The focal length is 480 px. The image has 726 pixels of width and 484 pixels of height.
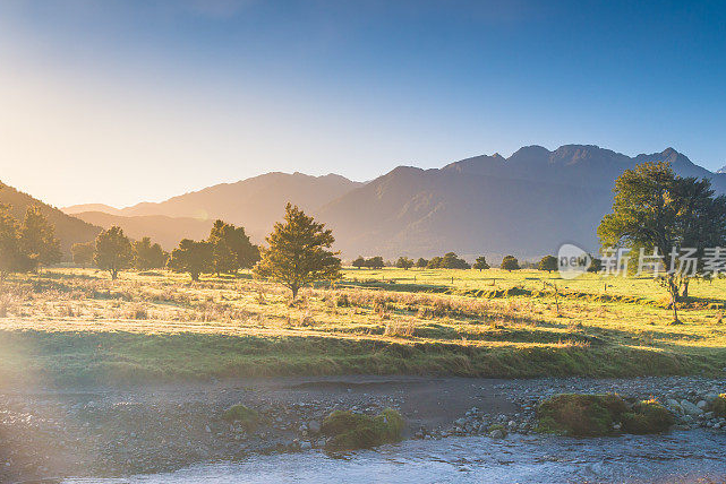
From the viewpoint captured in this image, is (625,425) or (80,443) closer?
(80,443)

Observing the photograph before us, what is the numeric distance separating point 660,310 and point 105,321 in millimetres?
50555

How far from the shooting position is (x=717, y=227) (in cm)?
4853

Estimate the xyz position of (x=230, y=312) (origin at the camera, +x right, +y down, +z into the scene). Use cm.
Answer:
(-993, 535, 3584)

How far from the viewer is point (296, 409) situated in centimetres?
1718

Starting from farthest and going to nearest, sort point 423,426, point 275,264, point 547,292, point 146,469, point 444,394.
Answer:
point 547,292
point 275,264
point 444,394
point 423,426
point 146,469

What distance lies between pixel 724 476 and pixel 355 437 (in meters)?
10.6

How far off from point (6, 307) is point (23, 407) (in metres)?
22.5

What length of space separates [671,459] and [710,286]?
63286 millimetres

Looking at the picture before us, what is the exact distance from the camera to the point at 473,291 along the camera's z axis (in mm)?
66147

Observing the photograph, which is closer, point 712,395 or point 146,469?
point 146,469

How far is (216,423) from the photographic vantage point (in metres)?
15.7

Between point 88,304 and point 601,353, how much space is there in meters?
37.3

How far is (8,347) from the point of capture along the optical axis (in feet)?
66.9

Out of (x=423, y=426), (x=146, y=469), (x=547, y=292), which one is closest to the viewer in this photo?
(x=146, y=469)

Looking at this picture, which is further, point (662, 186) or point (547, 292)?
point (547, 292)

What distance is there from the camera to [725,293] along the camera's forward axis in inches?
2326

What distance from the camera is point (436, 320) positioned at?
36780 mm

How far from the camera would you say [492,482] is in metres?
12.7

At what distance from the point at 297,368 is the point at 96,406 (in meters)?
8.27

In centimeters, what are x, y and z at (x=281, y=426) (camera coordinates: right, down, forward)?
(-275, 625, 1598)

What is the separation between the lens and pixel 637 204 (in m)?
51.4

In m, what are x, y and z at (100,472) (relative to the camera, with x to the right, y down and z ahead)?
(-7.01, 6.16, 12.54)
